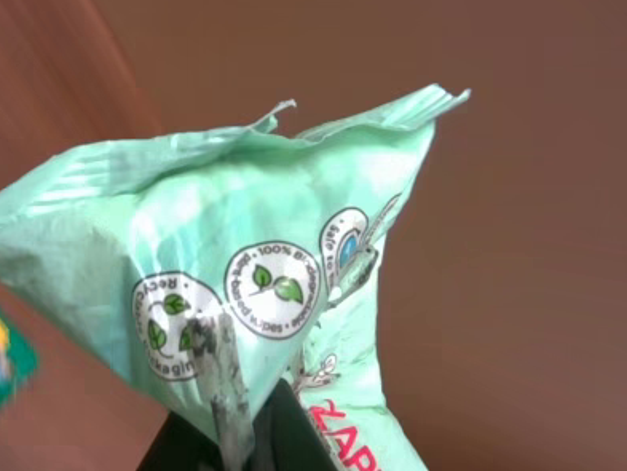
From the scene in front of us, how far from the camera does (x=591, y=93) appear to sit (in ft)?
1.483

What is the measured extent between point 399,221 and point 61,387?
40.1 centimetres

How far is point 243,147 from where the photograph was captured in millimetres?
86

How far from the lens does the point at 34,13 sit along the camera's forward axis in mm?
501

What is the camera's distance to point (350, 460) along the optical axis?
4.96 inches

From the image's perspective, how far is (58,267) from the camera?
0.078m

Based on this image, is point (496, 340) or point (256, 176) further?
point (496, 340)

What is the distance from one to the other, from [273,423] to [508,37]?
0.448m

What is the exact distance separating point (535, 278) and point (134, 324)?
0.573 meters

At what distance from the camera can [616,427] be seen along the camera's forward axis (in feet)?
2.217

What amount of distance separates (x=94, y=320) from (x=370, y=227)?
0.046 metres

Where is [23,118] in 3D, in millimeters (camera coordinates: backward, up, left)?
(-479, 117, 290)

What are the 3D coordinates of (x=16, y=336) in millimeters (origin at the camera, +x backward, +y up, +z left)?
(-447, -94, 275)

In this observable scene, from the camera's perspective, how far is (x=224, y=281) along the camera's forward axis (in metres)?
0.075

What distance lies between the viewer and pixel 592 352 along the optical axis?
61.8 centimetres

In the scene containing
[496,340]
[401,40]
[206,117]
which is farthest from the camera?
[496,340]

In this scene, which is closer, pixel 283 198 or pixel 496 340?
pixel 283 198

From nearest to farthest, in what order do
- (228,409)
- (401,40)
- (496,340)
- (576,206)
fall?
1. (228,409)
2. (401,40)
3. (576,206)
4. (496,340)

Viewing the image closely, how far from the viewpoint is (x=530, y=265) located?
578mm

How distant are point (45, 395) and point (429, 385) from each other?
20.07 inches

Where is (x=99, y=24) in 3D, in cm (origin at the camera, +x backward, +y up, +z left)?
(-57.3, 24.8, 25.1)

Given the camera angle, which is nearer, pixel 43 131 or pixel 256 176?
pixel 256 176

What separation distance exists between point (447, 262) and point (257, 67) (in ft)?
0.995
